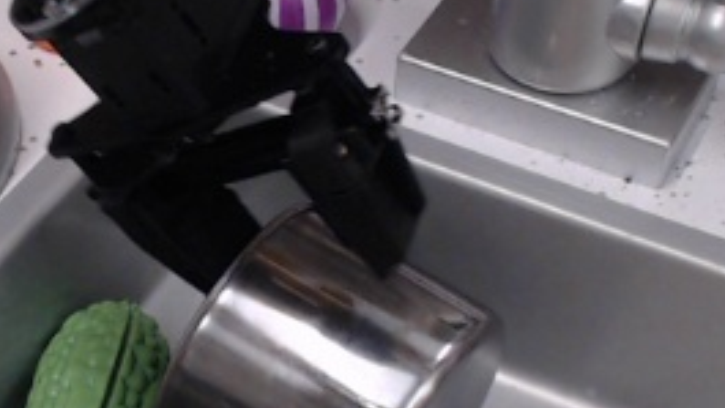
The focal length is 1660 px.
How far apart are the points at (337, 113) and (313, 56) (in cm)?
1.6
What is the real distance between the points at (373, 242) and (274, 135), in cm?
3.7
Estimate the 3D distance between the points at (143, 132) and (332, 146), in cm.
5.2
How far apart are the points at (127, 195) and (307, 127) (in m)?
0.062
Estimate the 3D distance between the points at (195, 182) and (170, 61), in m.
0.051
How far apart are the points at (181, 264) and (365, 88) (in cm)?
8.0
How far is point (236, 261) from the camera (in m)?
0.476
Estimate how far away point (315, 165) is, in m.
0.407
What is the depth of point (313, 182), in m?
0.412
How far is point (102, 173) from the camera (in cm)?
45.4
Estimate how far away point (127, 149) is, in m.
0.454
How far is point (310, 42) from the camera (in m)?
0.405
